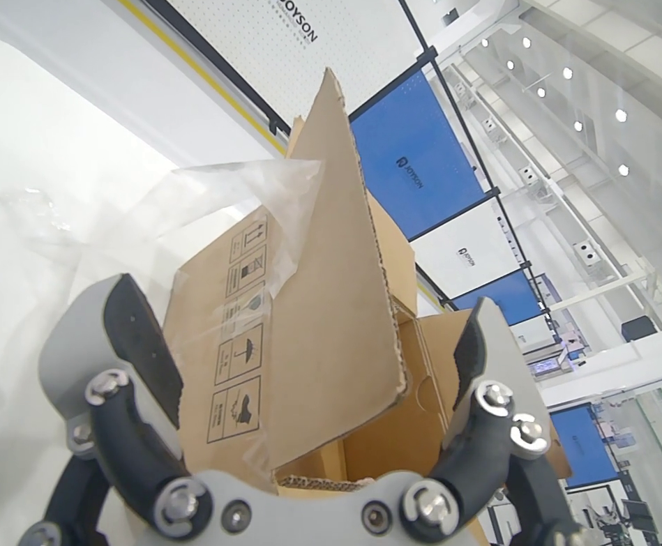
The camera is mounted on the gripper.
lens-to-point at x=353, y=321 distance (inches): 5.0
lens-to-point at x=649, y=419 distance (inches): 187.1
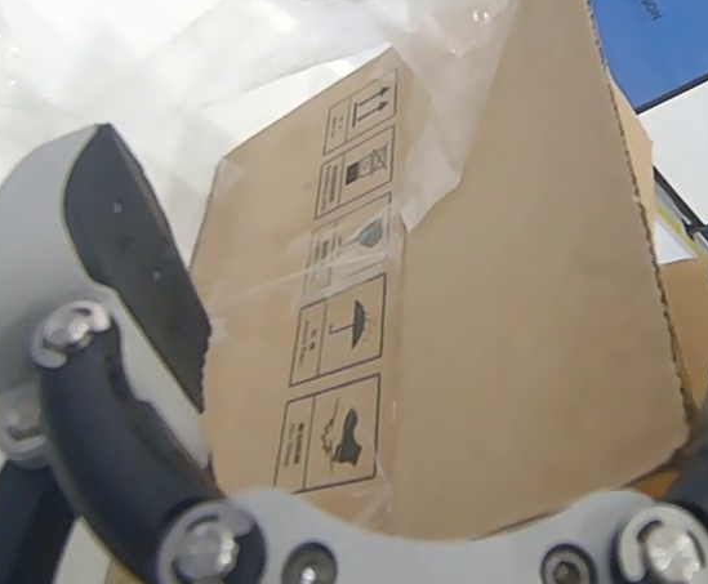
lens-to-point at x=667, y=428 distance (inches): 3.9
lens-to-point at x=293, y=310 distance (inches): 10.7
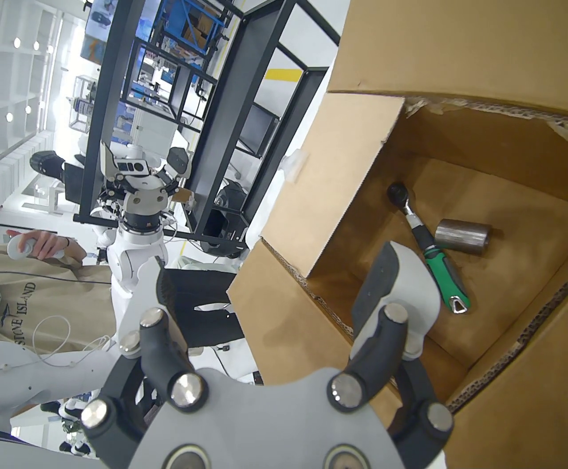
lens-to-green-handled ratchet near x=437, y=263 distance (inches): 10.6
lens-to-short metal cylinder near x=463, y=236 distance (inches): 9.6
